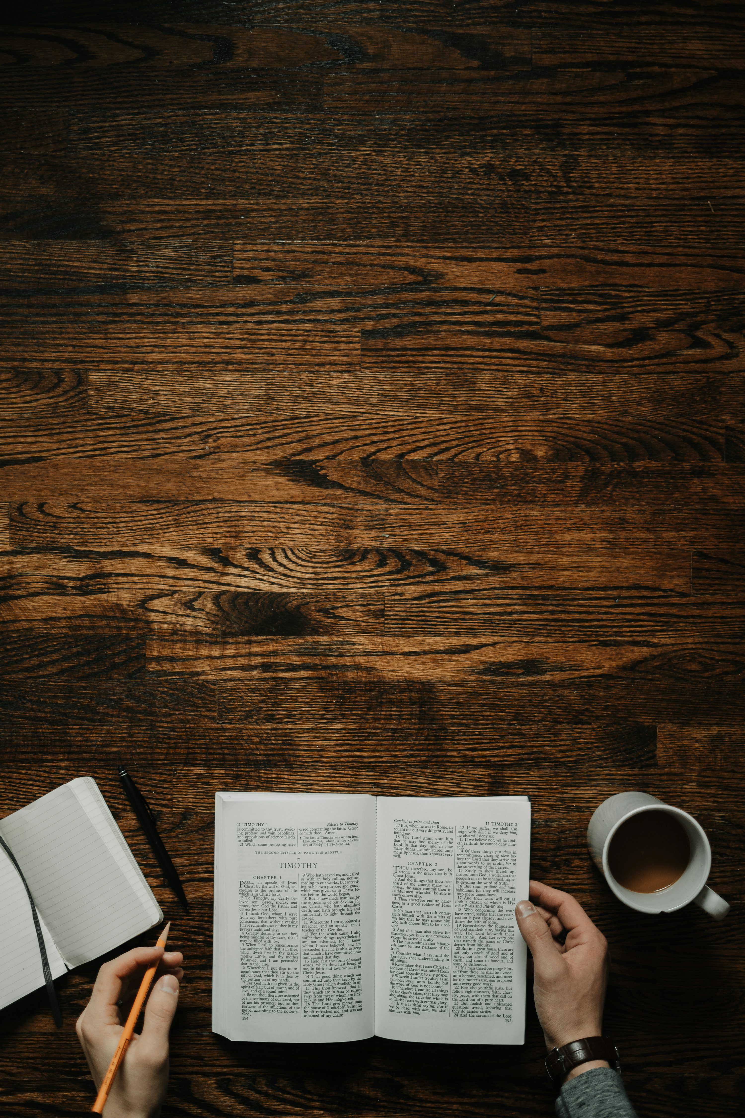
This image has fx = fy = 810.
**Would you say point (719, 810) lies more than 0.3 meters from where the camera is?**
yes

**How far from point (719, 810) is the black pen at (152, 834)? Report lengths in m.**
distance from the black pen at (152, 834) to point (719, 810) is roughly 0.491 meters

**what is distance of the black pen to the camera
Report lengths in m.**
The z-distance from the camera to the black pen is 0.688 meters.

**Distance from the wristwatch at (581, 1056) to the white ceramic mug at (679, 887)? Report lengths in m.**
Taking depth into account, the white ceramic mug at (679, 887) and the wristwatch at (581, 1056) are 0.148 meters apart.

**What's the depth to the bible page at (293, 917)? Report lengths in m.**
The bible page at (293, 917) sits 0.672 meters from the camera.

